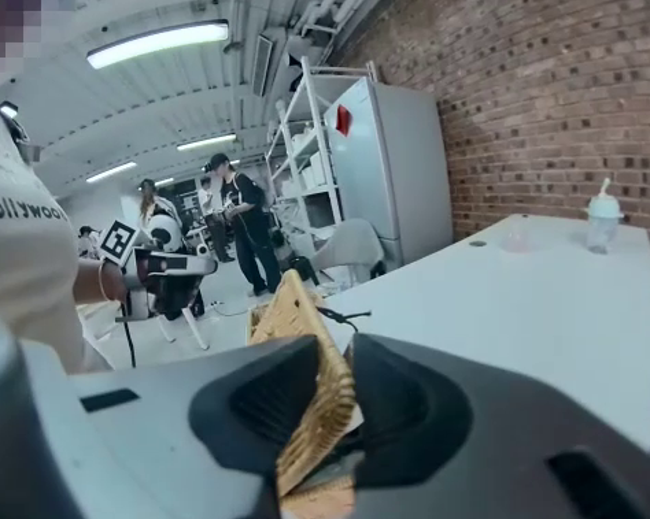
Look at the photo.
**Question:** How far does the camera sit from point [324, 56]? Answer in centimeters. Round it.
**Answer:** That's 163 cm.

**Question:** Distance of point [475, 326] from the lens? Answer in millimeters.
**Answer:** Its depth is about 312 mm.

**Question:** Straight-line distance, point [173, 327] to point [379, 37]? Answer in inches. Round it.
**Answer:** 138 in

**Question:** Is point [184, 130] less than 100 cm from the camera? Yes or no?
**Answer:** No.

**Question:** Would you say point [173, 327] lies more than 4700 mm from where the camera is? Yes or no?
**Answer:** No.

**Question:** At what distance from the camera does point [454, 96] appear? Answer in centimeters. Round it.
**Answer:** I'd estimate 88 cm.

